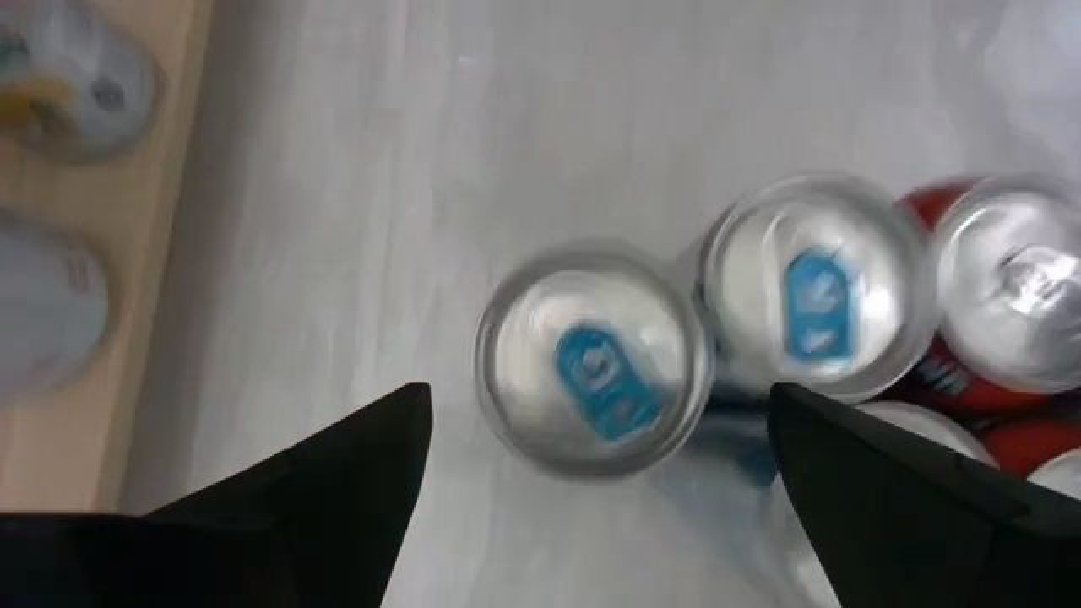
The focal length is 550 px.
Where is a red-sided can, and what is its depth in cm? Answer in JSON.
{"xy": [1000, 362], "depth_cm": 13.7}
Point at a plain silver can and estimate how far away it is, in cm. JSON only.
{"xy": [54, 294], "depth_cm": 17.5}
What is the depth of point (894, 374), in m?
0.122
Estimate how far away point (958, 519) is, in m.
0.062
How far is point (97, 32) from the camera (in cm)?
18.4
